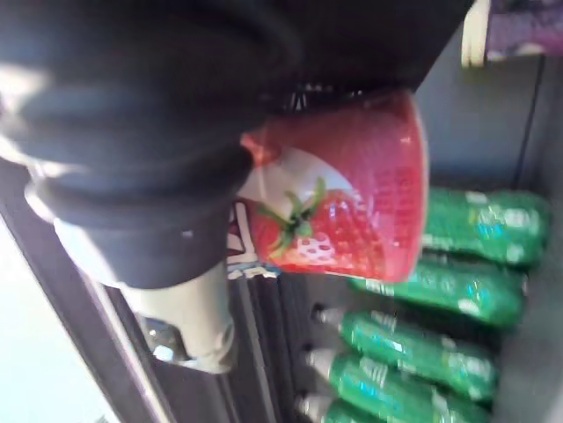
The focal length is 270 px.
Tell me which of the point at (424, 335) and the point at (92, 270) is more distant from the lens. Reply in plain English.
Of the point at (424, 335) and the point at (92, 270), the more distant from the viewpoint is the point at (424, 335).
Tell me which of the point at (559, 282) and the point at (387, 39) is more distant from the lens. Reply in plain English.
Of the point at (559, 282) and the point at (387, 39), the more distant from the viewpoint is the point at (559, 282).
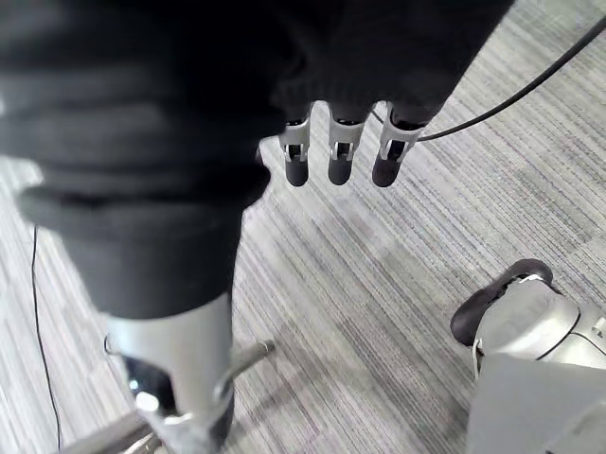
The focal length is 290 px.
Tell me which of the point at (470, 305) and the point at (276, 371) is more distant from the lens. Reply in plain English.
Of the point at (470, 305) and the point at (276, 371), the more distant from the viewpoint is the point at (276, 371).
